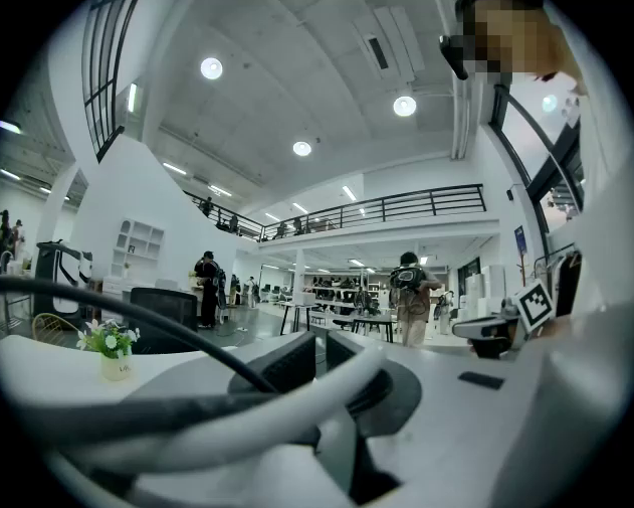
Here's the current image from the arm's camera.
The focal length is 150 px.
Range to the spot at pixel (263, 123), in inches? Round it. Roughly 153 in
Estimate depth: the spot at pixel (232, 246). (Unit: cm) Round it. Roughly 398 cm
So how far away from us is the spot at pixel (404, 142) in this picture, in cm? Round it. Roughly 365 cm
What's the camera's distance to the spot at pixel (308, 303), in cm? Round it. Roughly 305 cm
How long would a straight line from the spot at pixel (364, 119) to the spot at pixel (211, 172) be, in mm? Roughly 6734 mm
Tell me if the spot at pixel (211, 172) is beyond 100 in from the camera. Yep
